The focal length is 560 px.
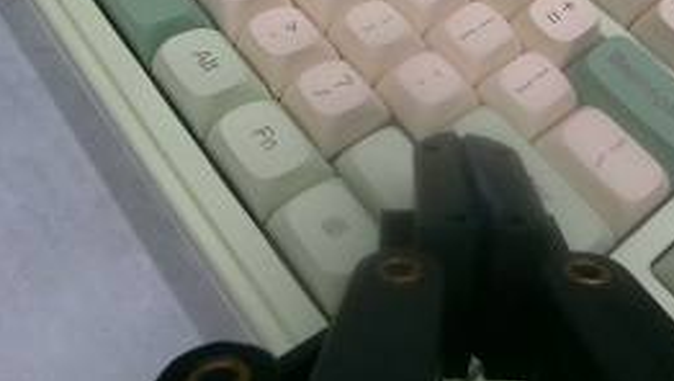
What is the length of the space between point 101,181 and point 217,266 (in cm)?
4.6

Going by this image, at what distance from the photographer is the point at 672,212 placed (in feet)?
0.366

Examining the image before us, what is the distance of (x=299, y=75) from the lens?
0.403 ft

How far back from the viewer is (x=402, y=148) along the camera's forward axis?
0.108 m

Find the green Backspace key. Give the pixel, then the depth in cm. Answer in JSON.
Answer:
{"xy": [646, 109], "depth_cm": 11.5}

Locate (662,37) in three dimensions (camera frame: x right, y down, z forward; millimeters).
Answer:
(79, -37, 126)

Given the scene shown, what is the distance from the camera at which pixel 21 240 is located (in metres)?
0.133

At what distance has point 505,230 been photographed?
0.073 metres

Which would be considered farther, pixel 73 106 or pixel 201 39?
pixel 73 106

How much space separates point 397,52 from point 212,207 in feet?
0.171

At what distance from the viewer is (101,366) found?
121 mm

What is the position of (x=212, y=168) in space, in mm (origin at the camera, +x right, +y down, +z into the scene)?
(-25, -5, 119)

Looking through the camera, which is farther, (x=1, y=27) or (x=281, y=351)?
(x=1, y=27)

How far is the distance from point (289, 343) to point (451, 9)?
8.5 centimetres

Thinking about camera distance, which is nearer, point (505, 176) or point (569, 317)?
point (569, 317)

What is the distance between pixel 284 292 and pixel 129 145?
0.155 ft

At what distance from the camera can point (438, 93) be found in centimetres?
11.9

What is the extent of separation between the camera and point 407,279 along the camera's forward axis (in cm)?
6.9
